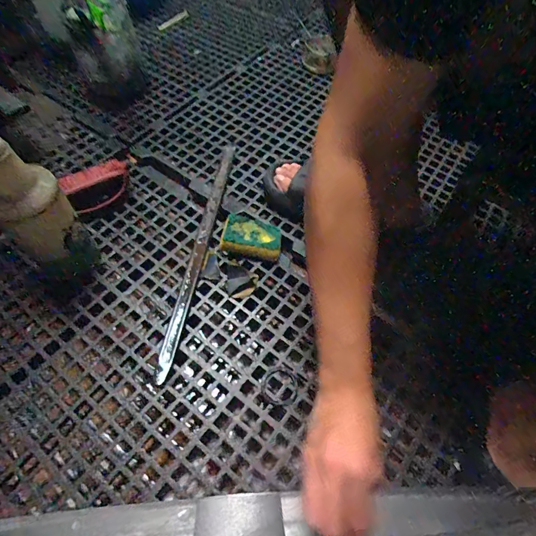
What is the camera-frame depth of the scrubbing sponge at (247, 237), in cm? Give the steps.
Edges: (222, 232), (281, 245)
Actual size parallel to the image plane ≈ 10.1 cm
Size in pixels = √((281 - 222)² + (245 - 232)²) = 60 px
Focal length ≈ 350 px
Depth = focal length · actual size / size in pixels = 350 · 10.1 / 60 = 58.9 cm
